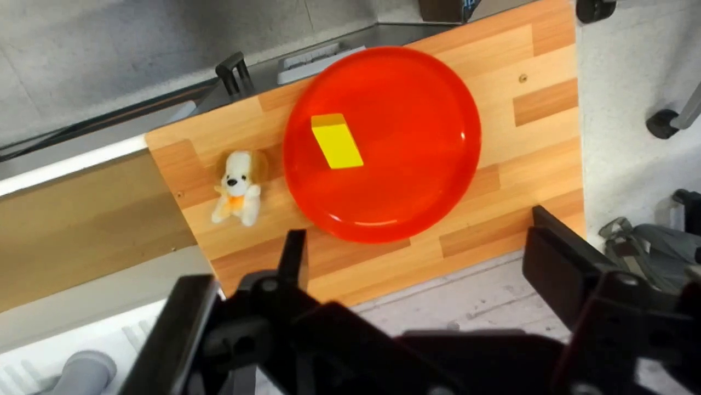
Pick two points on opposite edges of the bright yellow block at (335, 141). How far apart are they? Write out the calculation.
Physical span ≈ 2.6 cm
Edge pixels: (321, 148), (351, 135)
Span in the image = √((351 − 321)² + (148 − 135)²) = 33 px
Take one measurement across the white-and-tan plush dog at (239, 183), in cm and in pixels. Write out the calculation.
Physical span ≈ 5.8 cm
Edge pixels: (234, 216), (246, 151)
Span in the image = √((246 − 234)² + (216 − 151)²) = 66 px
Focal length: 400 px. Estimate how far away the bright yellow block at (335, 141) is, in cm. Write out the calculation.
Distance = focal length × physical span ÷ span in the image = 400 × 2.6 ÷ 33 = 31.5 cm
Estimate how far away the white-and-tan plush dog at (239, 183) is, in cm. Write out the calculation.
Distance = focal length × physical span ÷ span in the image = 400 × 5.8 ÷ 66 = 35.2 cm
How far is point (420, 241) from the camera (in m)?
0.421
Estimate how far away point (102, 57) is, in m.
0.817
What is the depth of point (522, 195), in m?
0.416
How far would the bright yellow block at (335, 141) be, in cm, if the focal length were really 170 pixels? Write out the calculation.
Distance = focal length × physical span ÷ span in the image = 170 × 2.6 ÷ 33 = 13.4 cm
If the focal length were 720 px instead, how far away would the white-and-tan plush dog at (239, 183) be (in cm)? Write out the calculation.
Distance = focal length × physical span ÷ span in the image = 720 × 5.8 ÷ 66 = 63.3 cm
